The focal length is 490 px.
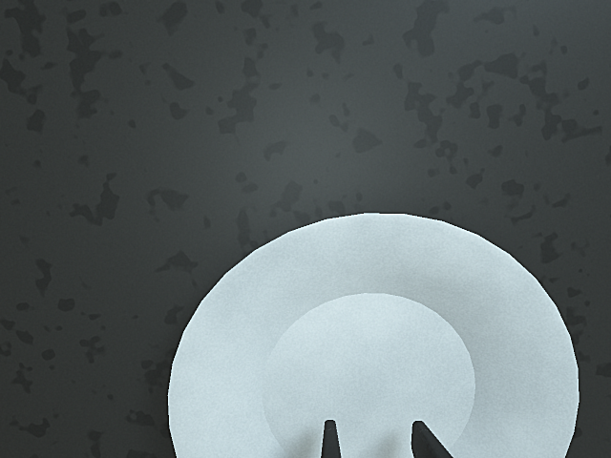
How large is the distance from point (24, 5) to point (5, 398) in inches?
5.67

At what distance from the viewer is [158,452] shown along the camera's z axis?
0.644 feet

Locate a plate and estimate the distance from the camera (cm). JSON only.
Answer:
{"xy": [374, 348], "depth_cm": 18.3}

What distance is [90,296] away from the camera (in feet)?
0.595

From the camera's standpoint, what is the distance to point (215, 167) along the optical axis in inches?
6.74

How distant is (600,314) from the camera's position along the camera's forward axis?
18.5 centimetres

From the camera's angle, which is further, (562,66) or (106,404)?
(106,404)

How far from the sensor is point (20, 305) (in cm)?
18.2

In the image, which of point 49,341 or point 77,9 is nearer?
point 77,9

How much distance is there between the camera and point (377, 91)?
0.544 ft

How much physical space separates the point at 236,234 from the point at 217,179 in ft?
0.067

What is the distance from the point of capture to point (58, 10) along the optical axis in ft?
0.523

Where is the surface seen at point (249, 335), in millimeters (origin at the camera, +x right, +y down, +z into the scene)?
(-20, 38, 174)

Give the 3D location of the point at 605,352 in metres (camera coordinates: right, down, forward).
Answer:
(0.115, 0.047, 0.188)

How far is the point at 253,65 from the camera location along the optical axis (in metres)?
0.164

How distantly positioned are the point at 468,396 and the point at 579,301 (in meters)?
0.055

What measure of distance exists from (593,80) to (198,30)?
0.438 ft
